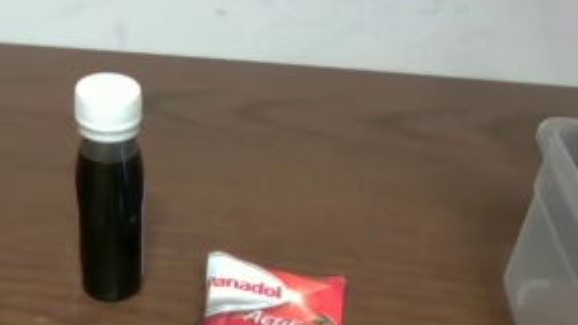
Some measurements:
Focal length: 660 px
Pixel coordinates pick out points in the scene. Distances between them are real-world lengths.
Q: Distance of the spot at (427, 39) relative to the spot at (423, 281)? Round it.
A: 28 centimetres
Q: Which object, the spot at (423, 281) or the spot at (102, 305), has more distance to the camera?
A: the spot at (423, 281)
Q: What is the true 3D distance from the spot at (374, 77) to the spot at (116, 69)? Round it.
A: 23 centimetres
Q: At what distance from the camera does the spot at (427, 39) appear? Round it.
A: 60 centimetres
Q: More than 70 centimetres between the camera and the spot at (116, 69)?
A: no
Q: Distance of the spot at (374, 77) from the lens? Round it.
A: 61 centimetres
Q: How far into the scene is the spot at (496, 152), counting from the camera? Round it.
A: 53 centimetres
